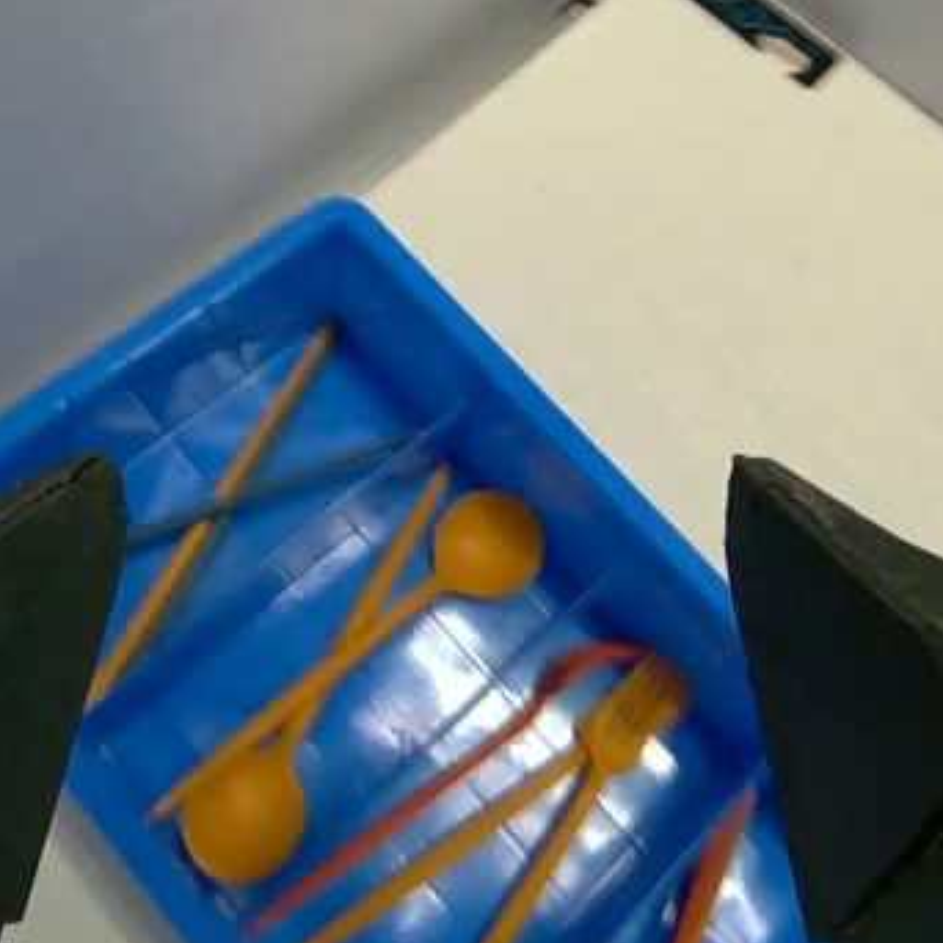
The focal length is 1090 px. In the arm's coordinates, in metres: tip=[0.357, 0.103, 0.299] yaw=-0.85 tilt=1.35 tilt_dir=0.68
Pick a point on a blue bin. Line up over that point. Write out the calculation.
Blue bin: pixel (337, 224)
Going straight down, the gripper lands at: (312, 743)
Gap right in the image ~ -0.006 m, ignoring height (the point only appears right of the landing spot because of the viewpoint)
Gap up in the image ~ 0.174 m
Image right, in the arm's axes = (cos(yaw), sin(yaw)) = (cos(-0.85), sin(-0.85)) = (0.660, -0.751)
Image up, in the arm's axes = (-sin(yaw), cos(yaw)) = (0.751, 0.660)
Move = gap right * image right + gap up * image up = -0.006 * (0.660, -0.751) + 0.174 * (0.751, 0.660) = (0.127, 0.119) m
Target = tip + move = (0.357, 0.103) + (0.127, 0.119) = (0.484, 0.222) m
Distance to move = sqrt(0.127**2 + 0.119**2) = 0.174 m
Lined up before the move (within 0.02 m)? 0.174 >= 0.02, so no
